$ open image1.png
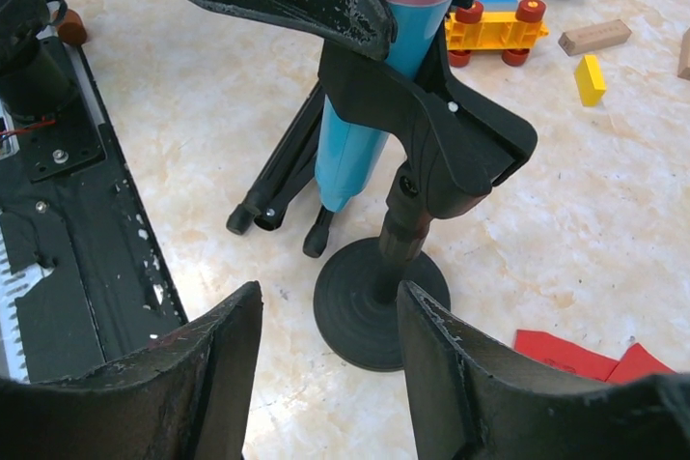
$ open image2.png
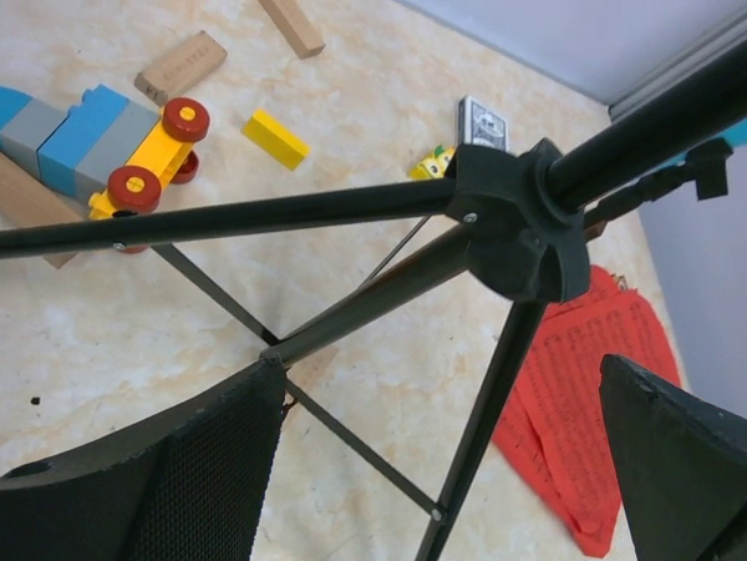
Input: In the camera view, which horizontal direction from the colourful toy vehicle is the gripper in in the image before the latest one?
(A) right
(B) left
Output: B
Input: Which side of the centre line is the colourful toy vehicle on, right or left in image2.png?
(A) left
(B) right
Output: A
